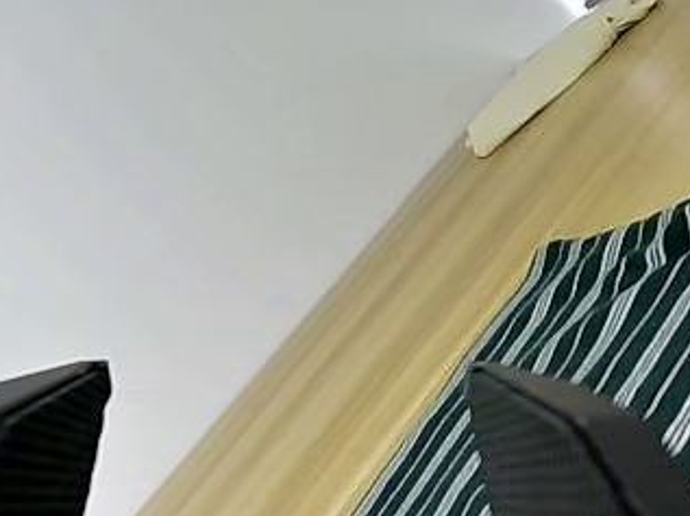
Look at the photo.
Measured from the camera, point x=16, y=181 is 25.2 inches away.
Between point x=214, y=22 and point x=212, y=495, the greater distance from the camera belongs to point x=214, y=22.
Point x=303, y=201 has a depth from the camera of 30.1 inches.
